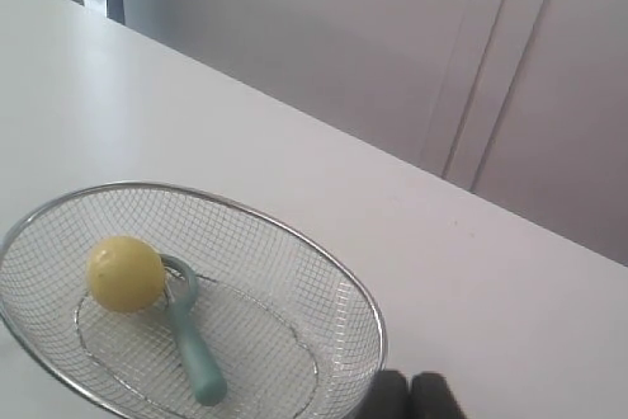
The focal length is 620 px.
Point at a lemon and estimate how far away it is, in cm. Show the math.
Pixel: (124, 269)
Endpoints: (125, 236), (125, 311)
Apparent size = 311 - 236 = 75 px
Physical size: about 5.9 cm
Depth = focal length * physical size / apparent size = 620 * 5.9 / 75 = 48.8 cm
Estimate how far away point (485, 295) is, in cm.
64.5
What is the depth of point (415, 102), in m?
1.25
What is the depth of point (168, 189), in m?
0.56
